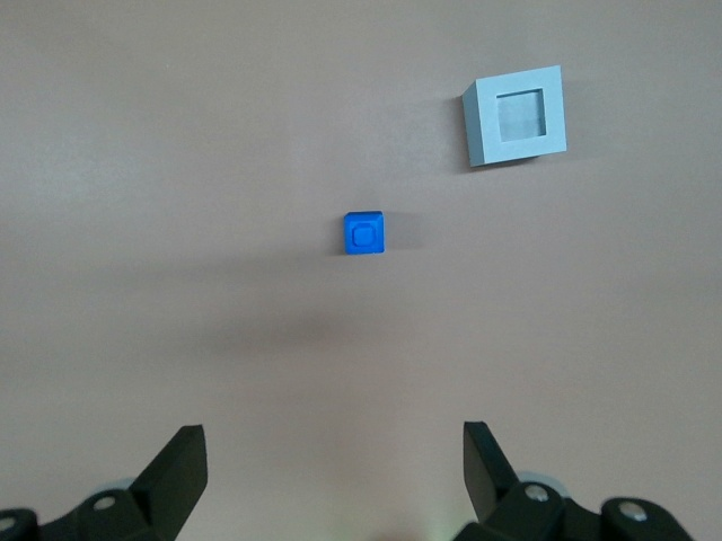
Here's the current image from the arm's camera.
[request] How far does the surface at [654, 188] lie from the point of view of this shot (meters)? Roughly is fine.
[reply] about 0.55 meters
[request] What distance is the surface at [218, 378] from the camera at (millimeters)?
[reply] about 620 millimeters
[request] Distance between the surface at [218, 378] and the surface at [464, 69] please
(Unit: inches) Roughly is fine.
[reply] about 21 inches
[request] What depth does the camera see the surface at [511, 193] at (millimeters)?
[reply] about 562 millimeters
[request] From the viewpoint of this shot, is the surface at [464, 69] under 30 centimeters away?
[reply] no
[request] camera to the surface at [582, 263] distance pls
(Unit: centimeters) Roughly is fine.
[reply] about 57 centimeters
